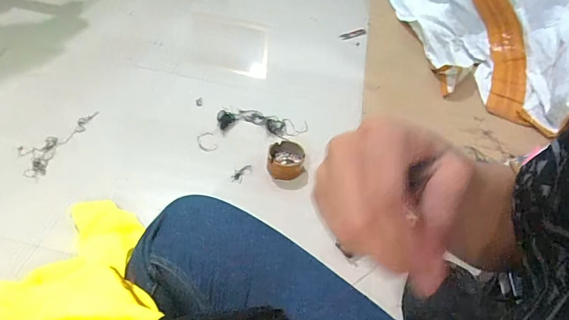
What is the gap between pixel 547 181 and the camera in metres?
0.328

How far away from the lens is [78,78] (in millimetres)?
1287

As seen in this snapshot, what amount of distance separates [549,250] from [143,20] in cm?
128.1

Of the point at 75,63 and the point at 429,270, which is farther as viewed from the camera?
the point at 75,63

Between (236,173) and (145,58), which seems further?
(145,58)

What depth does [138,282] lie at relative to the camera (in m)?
0.477

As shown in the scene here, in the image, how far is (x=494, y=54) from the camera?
4.746ft

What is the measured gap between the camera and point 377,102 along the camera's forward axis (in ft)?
3.925

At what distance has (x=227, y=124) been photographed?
3.126ft

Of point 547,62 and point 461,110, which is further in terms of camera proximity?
point 547,62

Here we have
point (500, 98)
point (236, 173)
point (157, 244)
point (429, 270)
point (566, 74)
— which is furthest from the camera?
point (500, 98)

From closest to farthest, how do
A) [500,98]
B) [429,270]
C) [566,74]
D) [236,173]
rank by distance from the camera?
[429,270] → [236,173] → [566,74] → [500,98]

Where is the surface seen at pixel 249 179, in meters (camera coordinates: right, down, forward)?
(-0.078, 0.043, 0.849)

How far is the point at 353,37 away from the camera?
55.33 inches

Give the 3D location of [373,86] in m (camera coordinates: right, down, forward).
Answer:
(0.263, -0.217, 1.141)

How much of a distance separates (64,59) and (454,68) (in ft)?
4.134

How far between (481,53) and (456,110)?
0.434 metres

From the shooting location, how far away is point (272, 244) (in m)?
0.531

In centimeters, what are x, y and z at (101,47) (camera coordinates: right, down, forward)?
(-58.4, -36.1, 123.4)

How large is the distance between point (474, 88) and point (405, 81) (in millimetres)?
229

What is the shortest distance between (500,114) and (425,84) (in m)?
0.237

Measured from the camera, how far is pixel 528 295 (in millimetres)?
273

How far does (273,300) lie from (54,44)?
1.149 metres
